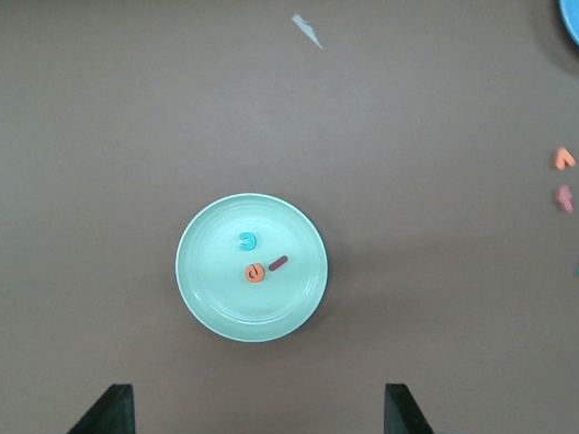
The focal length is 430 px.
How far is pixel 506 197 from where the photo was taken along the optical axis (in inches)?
22.06

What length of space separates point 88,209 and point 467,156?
50.9 cm

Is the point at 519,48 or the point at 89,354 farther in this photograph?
the point at 89,354

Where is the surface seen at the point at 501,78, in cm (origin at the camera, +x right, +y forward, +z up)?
(27.1, 54.6, 17.7)

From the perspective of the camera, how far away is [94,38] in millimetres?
551

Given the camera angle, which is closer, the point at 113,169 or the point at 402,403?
the point at 402,403

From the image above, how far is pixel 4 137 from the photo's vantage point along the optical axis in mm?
564

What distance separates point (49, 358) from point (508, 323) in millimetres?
643

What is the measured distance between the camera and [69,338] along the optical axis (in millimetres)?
588

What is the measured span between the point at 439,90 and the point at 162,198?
0.39 meters

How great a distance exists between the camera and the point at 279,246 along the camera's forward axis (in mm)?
565

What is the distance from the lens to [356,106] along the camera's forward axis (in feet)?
1.81

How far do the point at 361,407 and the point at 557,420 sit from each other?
0.909 ft

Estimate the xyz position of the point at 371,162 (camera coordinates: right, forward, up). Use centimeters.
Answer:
(10.7, 55.9, 7.1)

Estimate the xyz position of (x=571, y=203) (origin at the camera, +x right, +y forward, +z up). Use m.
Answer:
(0.373, 0.559, 0.018)

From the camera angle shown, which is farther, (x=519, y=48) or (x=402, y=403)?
(x=519, y=48)

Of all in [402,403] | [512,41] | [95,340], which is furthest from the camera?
[95,340]

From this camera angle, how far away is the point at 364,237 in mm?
568

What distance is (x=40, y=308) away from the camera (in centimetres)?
58.5

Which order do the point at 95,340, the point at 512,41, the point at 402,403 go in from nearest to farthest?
1. the point at 402,403
2. the point at 512,41
3. the point at 95,340

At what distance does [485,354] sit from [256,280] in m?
0.33

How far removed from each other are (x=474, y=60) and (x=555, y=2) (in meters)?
0.12

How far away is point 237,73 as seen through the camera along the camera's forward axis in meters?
0.55
